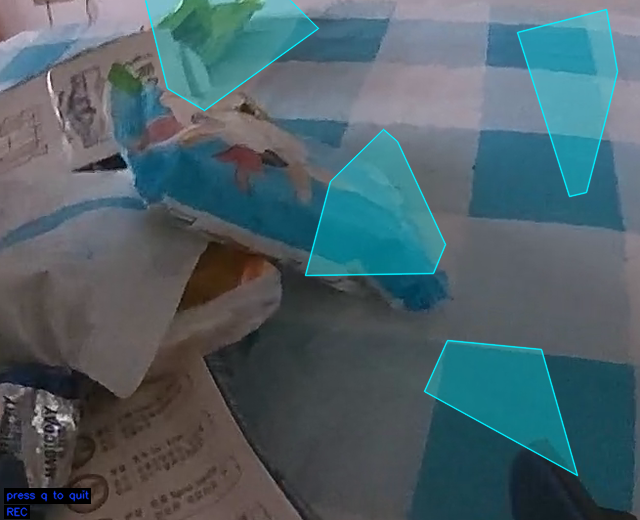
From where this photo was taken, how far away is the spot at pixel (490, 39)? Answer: 30.0cm
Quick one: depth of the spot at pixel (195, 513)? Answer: 11.6cm
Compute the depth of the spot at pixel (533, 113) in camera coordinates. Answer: 24.7cm
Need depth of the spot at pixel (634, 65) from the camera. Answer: 26.8cm
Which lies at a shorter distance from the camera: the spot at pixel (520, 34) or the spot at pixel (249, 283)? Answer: the spot at pixel (249, 283)
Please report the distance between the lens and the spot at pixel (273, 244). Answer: 15.9cm
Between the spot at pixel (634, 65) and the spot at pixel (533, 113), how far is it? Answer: 8.0cm
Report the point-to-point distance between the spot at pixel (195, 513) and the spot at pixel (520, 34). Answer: 28.8cm
